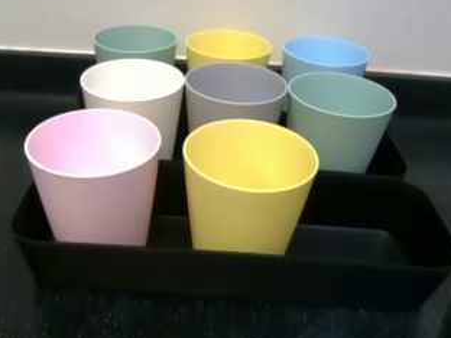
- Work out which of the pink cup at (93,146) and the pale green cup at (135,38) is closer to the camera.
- the pink cup
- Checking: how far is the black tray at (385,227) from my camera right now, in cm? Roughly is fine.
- 34 cm
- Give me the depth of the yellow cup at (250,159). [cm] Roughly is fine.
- 30 cm
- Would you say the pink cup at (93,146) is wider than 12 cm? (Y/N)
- N
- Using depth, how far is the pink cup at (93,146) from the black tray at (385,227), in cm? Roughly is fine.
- 22 cm
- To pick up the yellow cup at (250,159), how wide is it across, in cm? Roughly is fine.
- 7 cm
